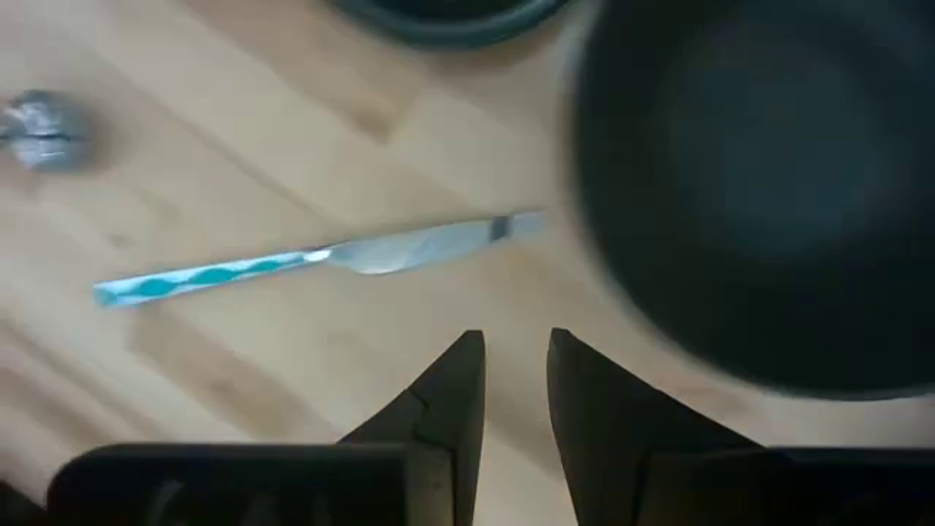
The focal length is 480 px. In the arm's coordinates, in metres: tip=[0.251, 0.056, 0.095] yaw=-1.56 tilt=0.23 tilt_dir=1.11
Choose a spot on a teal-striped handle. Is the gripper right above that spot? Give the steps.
Teal-striped handle: pixel (132, 291)
Spot straight below the gripper: (542, 247)
Offset right in the picture ~ -0.206 m
Offset up in the picture ~ -0.028 m
Picture right, in the arm's axes = (cos(yaw), sin(yaw)) = (cos(-1.56), sin(-1.56)) = (0.011, -1.000)
Picture up, in the arm's axes = (-sin(yaw), cos(yaw)) = (1.000, 0.011)
Move = offset right * picture right + offset up * picture up = -0.206 * (0.011, -1.000) + (-0.028) * (1.000, 0.011) = (-0.030, 0.206) m
New position = tip + move = (0.251, 0.056) + (-0.030, 0.206) = (0.221, 0.262) m
Distance to move = sqrt((-0.030)**2 + 0.206**2) = 0.208 m
Lined up (within 0.02 m)? 0.208 >= 0.02, so no
